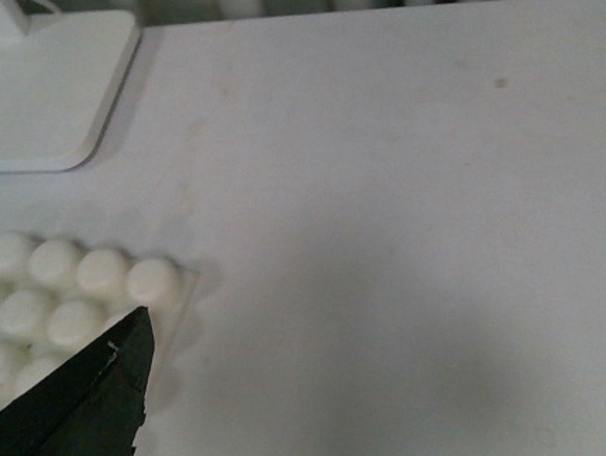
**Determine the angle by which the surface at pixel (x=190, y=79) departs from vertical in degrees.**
90

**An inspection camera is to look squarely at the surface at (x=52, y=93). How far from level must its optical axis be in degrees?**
88

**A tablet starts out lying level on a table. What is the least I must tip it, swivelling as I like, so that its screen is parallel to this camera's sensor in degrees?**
36

